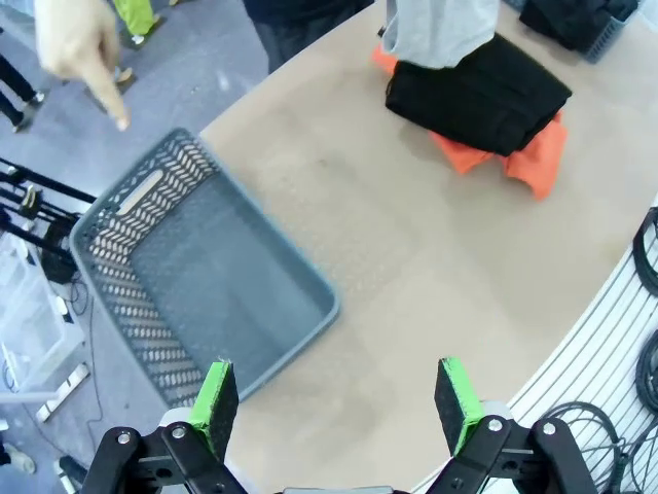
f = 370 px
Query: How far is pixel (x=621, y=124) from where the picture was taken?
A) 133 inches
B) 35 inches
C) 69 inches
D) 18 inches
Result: D)
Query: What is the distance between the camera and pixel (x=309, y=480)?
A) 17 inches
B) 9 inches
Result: A)
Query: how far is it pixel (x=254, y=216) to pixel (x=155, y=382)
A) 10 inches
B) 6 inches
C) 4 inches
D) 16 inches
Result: A)
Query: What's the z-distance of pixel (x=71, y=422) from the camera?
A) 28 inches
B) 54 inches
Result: B)
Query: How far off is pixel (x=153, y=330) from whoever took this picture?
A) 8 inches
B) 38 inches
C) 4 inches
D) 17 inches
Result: D)
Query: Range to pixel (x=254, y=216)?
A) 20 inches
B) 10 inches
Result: A)
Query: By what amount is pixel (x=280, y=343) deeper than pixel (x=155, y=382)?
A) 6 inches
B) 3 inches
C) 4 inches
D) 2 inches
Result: C)
